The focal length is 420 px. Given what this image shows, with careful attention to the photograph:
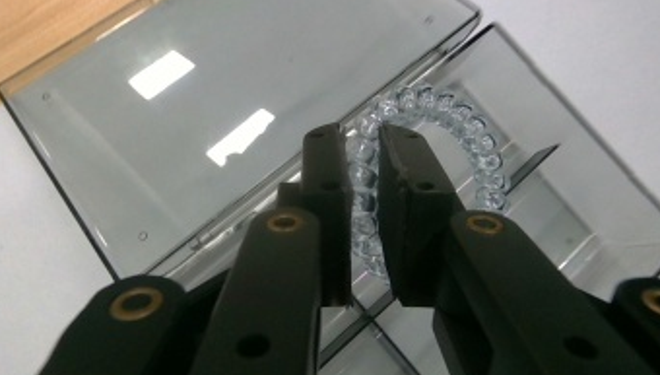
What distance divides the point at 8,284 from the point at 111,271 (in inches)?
1.66

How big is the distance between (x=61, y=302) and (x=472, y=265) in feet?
0.591

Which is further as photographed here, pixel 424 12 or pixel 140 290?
pixel 424 12

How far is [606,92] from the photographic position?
0.233 meters

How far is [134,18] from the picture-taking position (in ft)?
0.686

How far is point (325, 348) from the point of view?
185mm

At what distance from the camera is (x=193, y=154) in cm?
19.7

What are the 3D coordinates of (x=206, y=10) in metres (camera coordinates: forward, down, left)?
(0.214, -0.089, 0.062)

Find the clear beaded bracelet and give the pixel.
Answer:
(435, 138)

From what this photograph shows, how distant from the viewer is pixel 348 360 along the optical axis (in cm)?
18.7

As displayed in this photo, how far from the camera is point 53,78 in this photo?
0.197m

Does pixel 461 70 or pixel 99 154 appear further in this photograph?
pixel 461 70

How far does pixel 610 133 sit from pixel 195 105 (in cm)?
21.9

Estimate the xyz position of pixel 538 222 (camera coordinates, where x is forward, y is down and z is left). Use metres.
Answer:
(0.212, 0.018, -0.106)

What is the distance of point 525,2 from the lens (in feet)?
0.780

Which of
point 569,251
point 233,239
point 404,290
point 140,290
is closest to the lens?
point 140,290

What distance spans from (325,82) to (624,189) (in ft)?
0.551

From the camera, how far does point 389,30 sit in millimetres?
223
